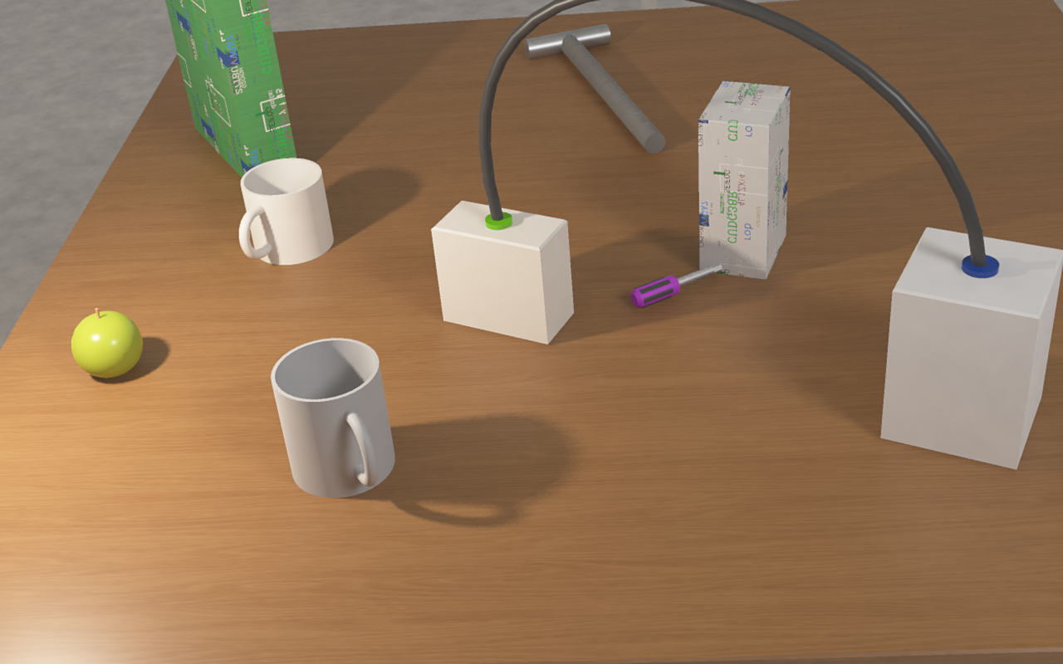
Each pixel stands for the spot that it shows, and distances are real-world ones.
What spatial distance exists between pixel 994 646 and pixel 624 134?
831 millimetres

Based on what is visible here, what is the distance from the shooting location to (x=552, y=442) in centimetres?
116.7

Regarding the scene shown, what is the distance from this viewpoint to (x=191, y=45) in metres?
1.60

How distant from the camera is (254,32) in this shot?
1492 millimetres

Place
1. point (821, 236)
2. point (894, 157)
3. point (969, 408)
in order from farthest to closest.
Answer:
point (894, 157)
point (821, 236)
point (969, 408)

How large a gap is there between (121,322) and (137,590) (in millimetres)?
305

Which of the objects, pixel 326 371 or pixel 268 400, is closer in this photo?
pixel 326 371

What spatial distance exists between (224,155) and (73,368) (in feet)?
1.35

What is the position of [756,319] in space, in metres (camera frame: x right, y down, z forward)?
(0.207, -0.012, 1.293)

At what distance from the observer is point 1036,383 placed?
43.04 inches

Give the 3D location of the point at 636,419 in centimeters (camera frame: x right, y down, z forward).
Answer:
(8.8, 7.4, 118.4)

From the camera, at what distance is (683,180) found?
1.52 meters

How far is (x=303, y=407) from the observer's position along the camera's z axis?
42.55 inches

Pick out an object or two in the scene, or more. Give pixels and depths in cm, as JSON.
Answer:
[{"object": "hammer", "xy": [598, 77], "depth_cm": 170.2}]

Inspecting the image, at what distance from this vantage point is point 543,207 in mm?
1495

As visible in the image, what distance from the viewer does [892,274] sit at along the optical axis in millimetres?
1337

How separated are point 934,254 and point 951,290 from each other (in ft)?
0.17

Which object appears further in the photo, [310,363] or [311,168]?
[311,168]
